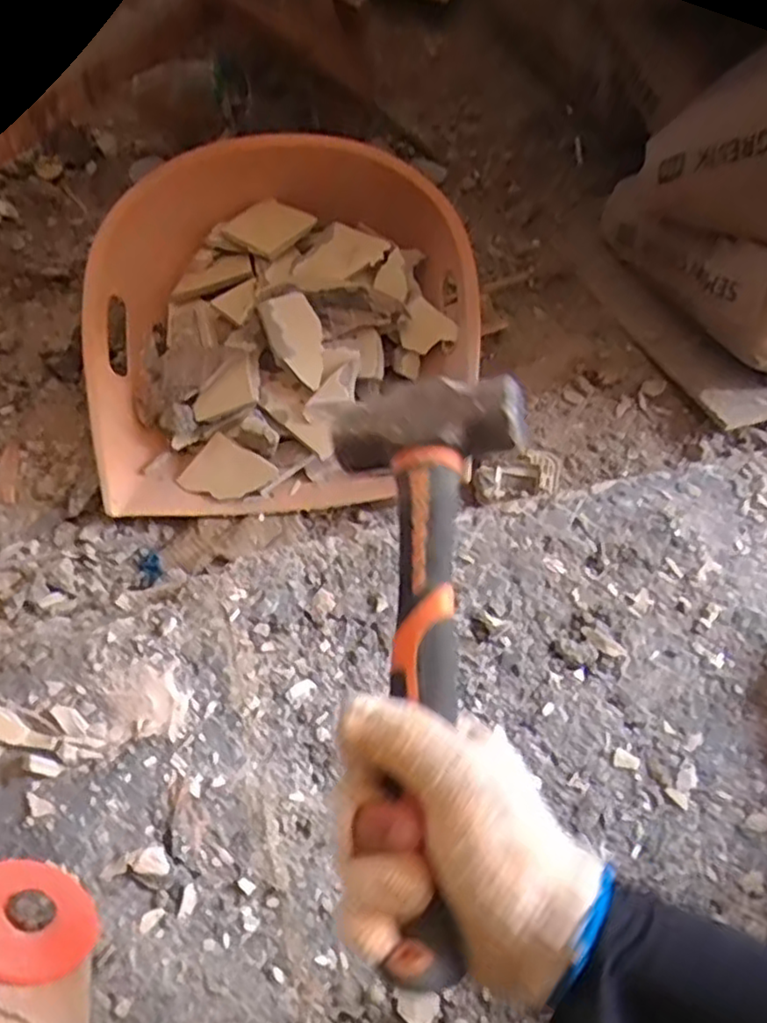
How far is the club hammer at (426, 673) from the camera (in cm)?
33.5
